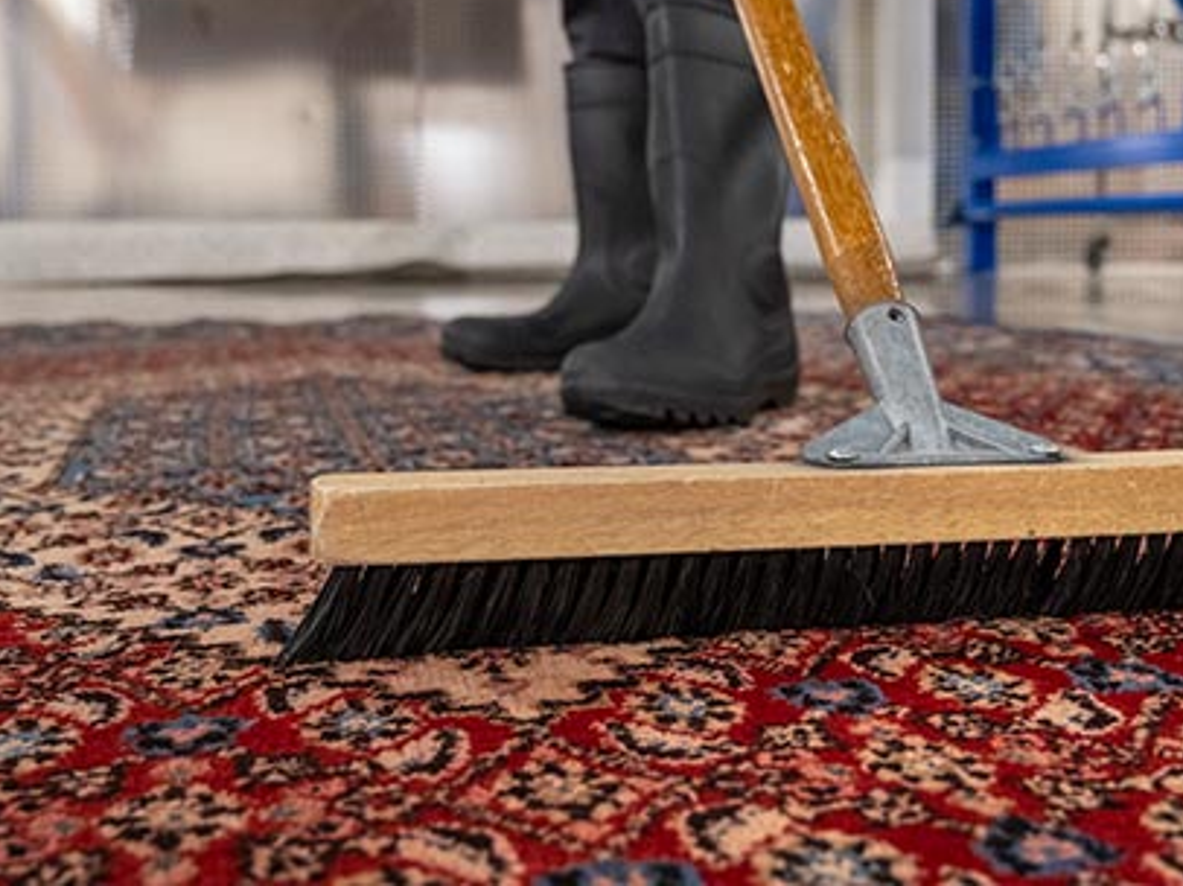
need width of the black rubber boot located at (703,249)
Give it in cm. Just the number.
9.8

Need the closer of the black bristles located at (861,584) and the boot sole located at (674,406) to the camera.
black bristles

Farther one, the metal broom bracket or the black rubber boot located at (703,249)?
black rubber boot

